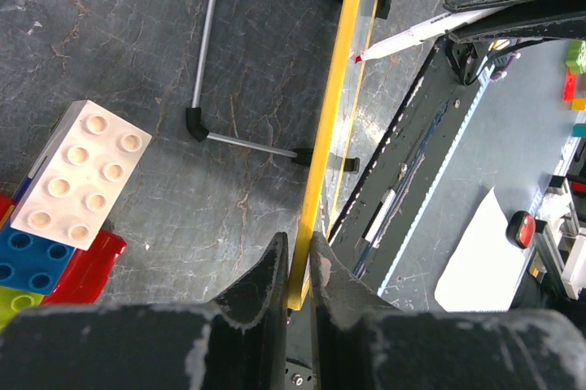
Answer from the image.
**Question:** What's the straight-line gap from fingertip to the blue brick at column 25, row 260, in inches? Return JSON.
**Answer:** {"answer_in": 5.2}

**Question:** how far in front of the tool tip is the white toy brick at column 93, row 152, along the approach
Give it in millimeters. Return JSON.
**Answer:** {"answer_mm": 37}

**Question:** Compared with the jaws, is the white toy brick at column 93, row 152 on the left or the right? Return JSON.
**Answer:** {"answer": "left"}

